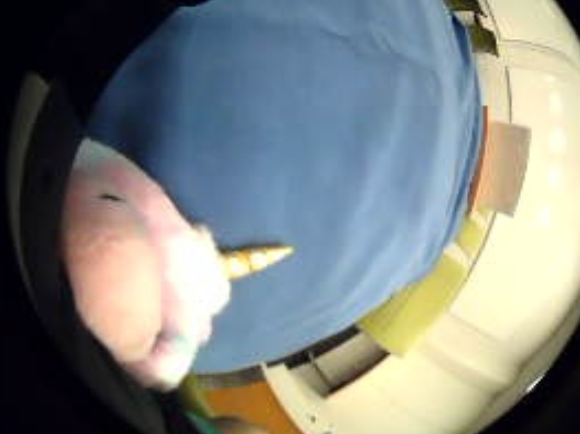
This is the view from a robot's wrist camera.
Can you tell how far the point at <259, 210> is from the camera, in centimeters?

Depth: 6.4 centimeters.

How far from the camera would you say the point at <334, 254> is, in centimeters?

Its depth is about 9.1 centimeters.

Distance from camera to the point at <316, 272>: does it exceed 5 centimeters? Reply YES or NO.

YES

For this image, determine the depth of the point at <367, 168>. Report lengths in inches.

Roughly 2.9 inches.

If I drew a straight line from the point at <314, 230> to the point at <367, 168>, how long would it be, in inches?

Estimated: 1.6 inches.

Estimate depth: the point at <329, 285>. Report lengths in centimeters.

Roughly 10.4 centimeters from the viewpoint.

